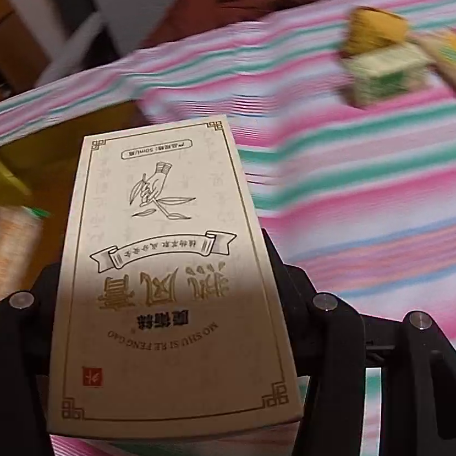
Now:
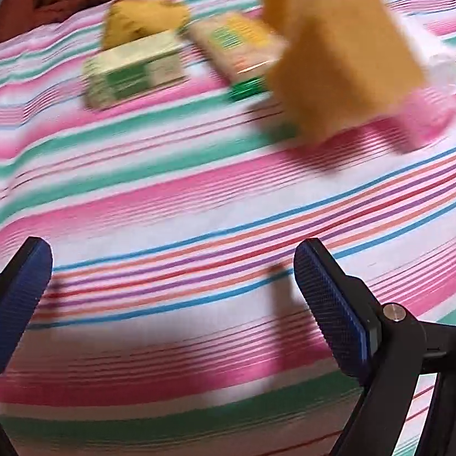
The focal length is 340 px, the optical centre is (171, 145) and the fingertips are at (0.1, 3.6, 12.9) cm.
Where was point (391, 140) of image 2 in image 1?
out of view
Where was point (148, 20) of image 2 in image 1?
[386, 30]
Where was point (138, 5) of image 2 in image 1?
[377, 16]
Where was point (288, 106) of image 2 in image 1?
out of view
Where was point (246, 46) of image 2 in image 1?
out of view
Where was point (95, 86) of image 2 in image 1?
[360, 85]
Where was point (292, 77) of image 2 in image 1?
out of view
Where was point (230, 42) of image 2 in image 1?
out of view
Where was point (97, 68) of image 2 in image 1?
[363, 70]
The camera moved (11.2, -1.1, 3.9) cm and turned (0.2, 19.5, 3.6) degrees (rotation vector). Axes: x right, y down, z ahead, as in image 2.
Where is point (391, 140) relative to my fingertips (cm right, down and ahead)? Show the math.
Same point in image 1: out of view, so can't triangulate
Estimated depth ~ 15.9 cm
Right of the camera ~ 12.2 cm
Down from the camera ~ -0.3 cm
From the fingertips = (right, down, depth) - fingertips = (12.2, -0.3, 15.9) - (0.1, 3.6, 12.9) = (12.1, -3.9, 3.0) cm
If I closed now, would that point be between the fingertips? no
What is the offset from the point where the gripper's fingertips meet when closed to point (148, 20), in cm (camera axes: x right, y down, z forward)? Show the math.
Same point in image 1: (386, 30)
Lens distortion: too large to triangulate
Estimated depth ~ 25.4 cm
Right of the camera ~ -1.8 cm
Down from the camera ~ -9.9 cm
From the fingertips = (right, down, depth) - fingertips = (-1.8, -9.9, 25.4) - (0.1, 3.6, 12.9) = (-1.9, -13.5, 12.5) cm
If I closed now, would that point be between the fingertips? no
